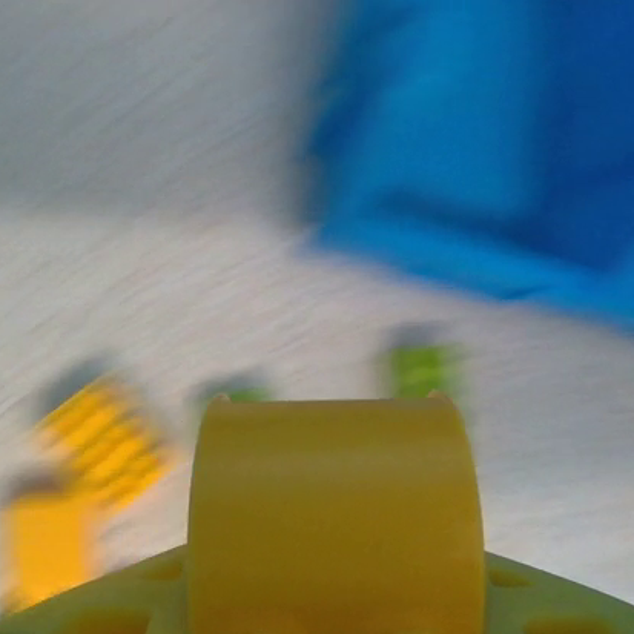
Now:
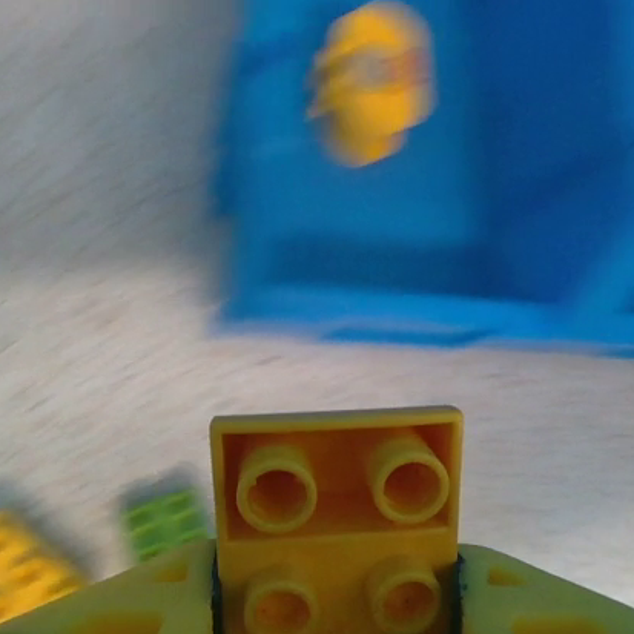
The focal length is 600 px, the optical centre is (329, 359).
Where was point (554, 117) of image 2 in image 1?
[623, 113]
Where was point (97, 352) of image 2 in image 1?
[193, 256]
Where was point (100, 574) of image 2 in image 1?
[174, 453]
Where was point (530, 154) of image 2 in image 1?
[594, 143]
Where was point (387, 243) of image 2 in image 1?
[452, 204]
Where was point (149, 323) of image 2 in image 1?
[241, 238]
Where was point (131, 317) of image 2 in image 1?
[226, 229]
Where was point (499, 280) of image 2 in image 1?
[546, 252]
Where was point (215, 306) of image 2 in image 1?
[299, 233]
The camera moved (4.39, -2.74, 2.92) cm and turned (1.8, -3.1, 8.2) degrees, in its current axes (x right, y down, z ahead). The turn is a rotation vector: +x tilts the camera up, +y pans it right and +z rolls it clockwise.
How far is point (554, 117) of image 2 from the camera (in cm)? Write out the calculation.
Same point in image 1: (623, 113)
Lens distortion: small
Corrected for the turn = (623, 113) rotated by (-1.8, 3.1, -8.2) degrees = (622, 86)
Parallax in x = 622 - 554 = 68 px
Pixels from centre = 622 - 329 = 293 px
Depth = (focal length × move right - pixels from centre × move ahead) / parallax = (600 × 4.39 - 293 × 2.92) / 68 = (2634 - 855.56) / 68 = 1778.44 / 68 = 26.2 cm
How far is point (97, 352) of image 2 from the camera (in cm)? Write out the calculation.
Same point in image 1: (193, 256)
Lens distortion: small
Corrected for the turn = (193, 256) rotated by (-1.8, 3.1, -8.2) degrees = (215, 294)
Parallax in x = 215 - 97 = 118 px
Pixels from centre = 215 - 329 = -114 px
Depth = (focal length × move right - pixels from centre × move ahead) / parallax = (600 × 4.39 - (-114) × 2.92) / 118 = (2634 - (-332.88)) / 118 = 2966.88 / 118 = 25.1 cm
